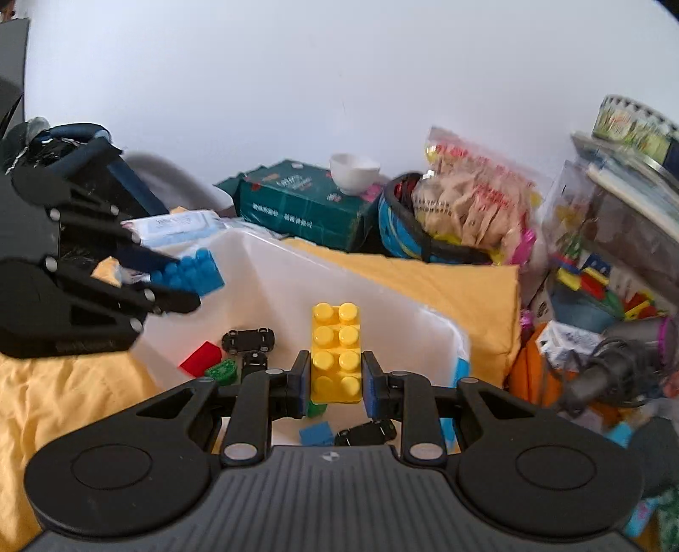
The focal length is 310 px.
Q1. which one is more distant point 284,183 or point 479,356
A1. Between point 284,183 and point 479,356, the object deeper in the scene is point 284,183.

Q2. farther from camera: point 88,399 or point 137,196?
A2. Of point 88,399 and point 137,196, the one sitting further away is point 137,196.

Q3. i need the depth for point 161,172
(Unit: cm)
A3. Seen from the camera, point 161,172 lies at a depth of 86.6 cm.

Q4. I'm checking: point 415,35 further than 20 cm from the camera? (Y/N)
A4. Y.

